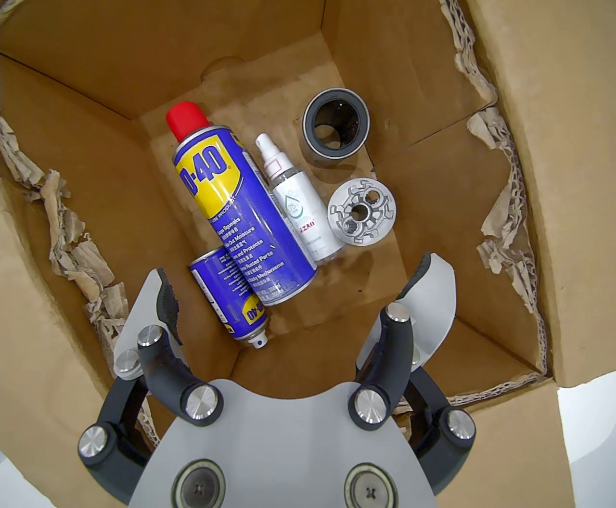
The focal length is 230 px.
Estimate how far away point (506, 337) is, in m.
0.130
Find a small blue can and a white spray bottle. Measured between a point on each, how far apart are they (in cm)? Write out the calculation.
Small blue can: at (217, 274), depth ≈ 22.3 cm
White spray bottle: at (291, 187), depth ≈ 21.3 cm
Gap across the image ≈ 10.7 cm
Depth gap = 22.3 − 21.3 = 1.0 cm
Distance = √(gap across the image² + depth gap²) = √(10.7² + 1.0²) = 10.7 cm
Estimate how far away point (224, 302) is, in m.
0.226
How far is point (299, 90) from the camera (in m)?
0.231
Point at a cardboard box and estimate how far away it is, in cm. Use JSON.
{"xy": [90, 76], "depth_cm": 17.0}
